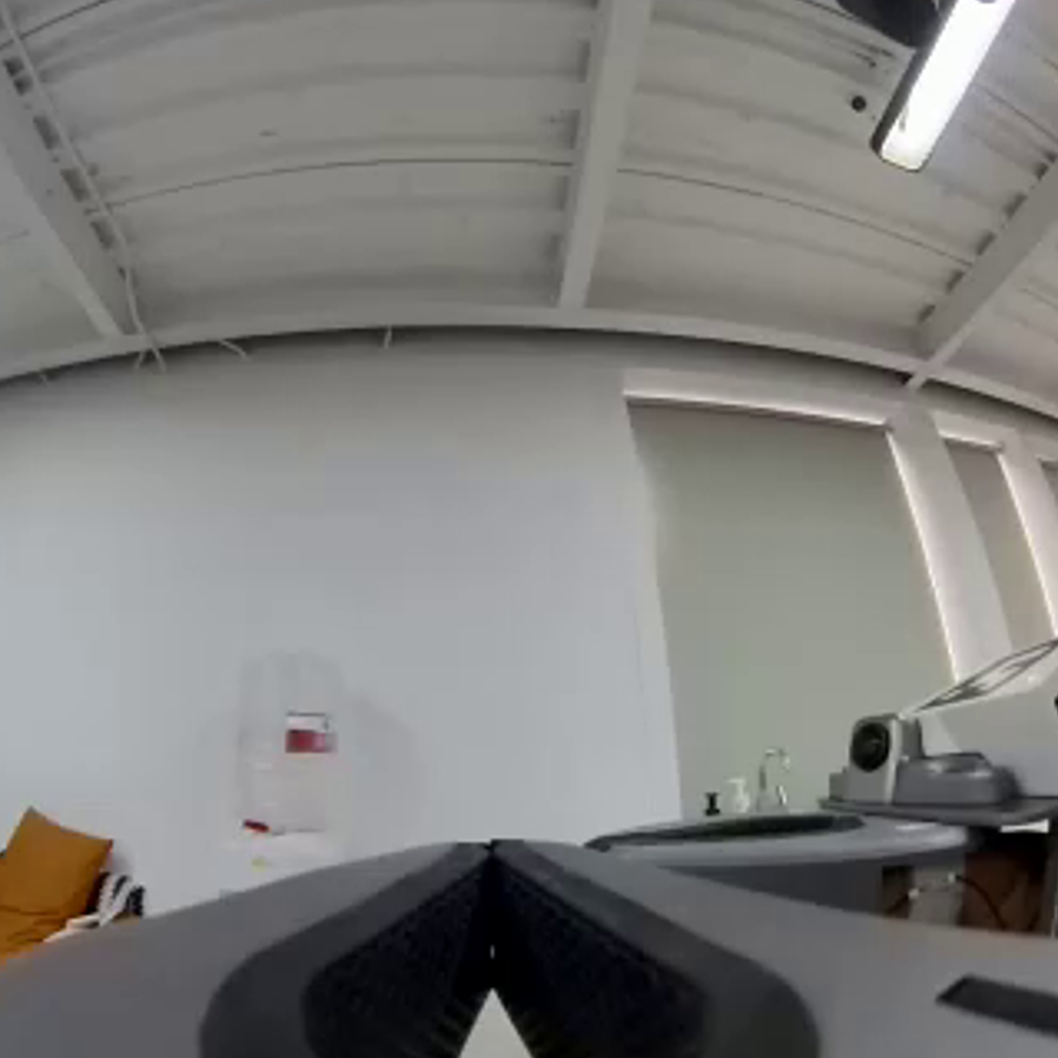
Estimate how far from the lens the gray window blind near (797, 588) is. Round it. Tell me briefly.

Approximately 73 inches.

